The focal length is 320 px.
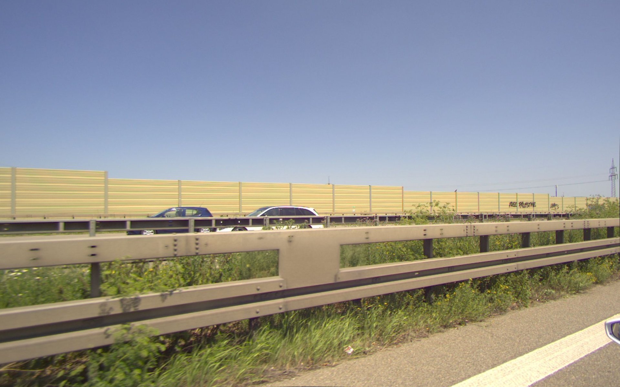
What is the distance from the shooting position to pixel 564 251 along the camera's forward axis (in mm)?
5942

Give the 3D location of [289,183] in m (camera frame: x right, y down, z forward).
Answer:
(-2.21, -1.20, 30.78)

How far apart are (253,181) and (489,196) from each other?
36896 millimetres

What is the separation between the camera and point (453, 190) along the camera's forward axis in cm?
4327

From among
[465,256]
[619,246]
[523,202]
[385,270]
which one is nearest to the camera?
[385,270]

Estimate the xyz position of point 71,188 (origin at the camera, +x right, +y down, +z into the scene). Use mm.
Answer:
(-16687, -473, 22010)

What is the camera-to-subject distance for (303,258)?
14.4ft

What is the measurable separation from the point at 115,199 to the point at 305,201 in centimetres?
1615

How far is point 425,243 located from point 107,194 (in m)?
24.8

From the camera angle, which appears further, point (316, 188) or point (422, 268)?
point (316, 188)

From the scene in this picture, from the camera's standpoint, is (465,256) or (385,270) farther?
(465,256)

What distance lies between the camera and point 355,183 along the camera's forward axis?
114 feet

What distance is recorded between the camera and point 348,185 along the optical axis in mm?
34334

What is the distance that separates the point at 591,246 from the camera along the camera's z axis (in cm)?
669

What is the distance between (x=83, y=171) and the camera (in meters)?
22.4

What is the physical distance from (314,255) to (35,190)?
80.9 ft

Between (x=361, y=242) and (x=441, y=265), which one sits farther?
(x=441, y=265)

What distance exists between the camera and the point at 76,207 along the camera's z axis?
72.8ft

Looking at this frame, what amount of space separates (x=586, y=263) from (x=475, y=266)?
11.9 ft

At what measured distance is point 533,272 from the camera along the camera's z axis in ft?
17.8

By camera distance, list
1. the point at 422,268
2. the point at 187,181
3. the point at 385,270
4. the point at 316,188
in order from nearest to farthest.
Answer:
the point at 385,270, the point at 422,268, the point at 187,181, the point at 316,188

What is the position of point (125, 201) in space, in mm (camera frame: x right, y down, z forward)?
(-13918, 380, 23693)

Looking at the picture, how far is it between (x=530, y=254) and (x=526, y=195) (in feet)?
187
